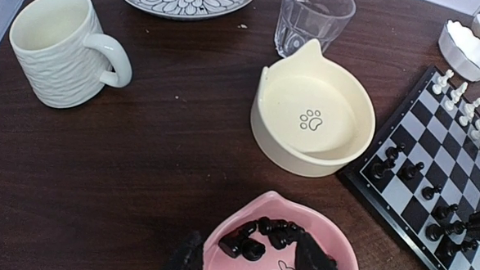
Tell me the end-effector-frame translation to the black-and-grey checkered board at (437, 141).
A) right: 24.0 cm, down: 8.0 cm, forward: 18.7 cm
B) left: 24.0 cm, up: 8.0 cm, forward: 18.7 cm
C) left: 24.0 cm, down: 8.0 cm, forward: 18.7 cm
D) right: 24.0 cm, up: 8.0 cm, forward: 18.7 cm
A)
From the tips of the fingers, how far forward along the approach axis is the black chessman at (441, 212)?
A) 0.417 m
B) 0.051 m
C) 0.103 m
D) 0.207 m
C)
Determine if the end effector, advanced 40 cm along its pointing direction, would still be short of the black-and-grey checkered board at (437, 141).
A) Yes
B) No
B)
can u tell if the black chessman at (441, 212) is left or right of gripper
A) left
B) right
B)
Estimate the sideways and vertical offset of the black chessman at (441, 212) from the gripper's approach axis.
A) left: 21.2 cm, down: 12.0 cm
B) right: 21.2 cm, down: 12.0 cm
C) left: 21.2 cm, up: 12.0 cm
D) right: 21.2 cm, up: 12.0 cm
B)
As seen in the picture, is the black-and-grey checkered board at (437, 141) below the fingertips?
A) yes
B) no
B)
